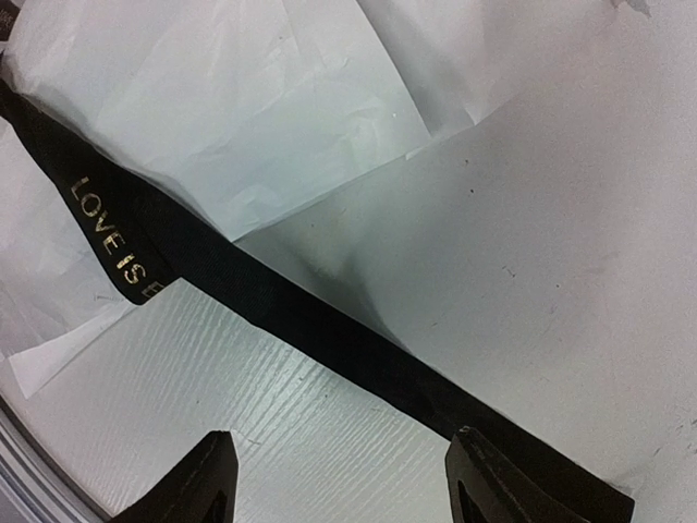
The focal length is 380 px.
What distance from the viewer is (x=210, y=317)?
175 mm

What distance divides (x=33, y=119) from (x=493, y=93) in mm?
221

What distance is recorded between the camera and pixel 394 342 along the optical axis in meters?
0.165

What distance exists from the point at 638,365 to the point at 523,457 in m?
0.079

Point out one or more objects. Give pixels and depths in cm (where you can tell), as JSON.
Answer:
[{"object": "paper", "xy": [218, 98]}, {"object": "ribbon", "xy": [327, 327], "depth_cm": 16.8}]

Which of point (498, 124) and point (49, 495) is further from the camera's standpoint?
point (49, 495)

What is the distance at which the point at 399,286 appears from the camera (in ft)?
0.538

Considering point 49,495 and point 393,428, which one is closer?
point 393,428

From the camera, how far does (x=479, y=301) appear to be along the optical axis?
16.0 cm

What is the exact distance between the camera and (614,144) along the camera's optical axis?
147 mm

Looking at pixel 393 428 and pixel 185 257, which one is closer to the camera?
pixel 185 257

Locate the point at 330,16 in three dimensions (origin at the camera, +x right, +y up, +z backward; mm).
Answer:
(-4, 99, -129)

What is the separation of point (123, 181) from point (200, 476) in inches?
4.82

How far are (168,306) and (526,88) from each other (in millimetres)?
208

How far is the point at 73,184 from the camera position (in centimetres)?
13.1

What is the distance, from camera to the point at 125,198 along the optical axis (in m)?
0.139

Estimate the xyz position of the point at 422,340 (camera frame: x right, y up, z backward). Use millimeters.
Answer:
(37, -35, -164)

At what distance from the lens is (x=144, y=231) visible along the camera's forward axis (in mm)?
140
